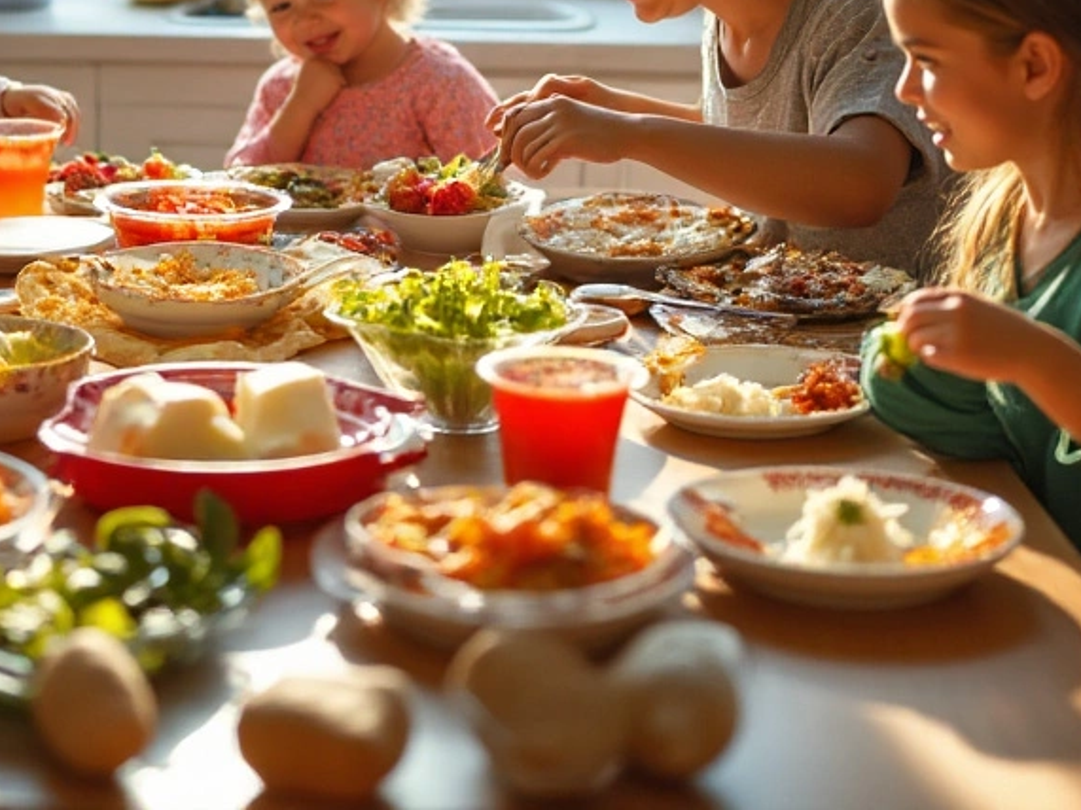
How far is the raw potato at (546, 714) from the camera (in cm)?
100.6
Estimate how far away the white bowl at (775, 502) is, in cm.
130.0
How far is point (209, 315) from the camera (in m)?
1.807
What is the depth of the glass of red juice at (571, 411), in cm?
139.6
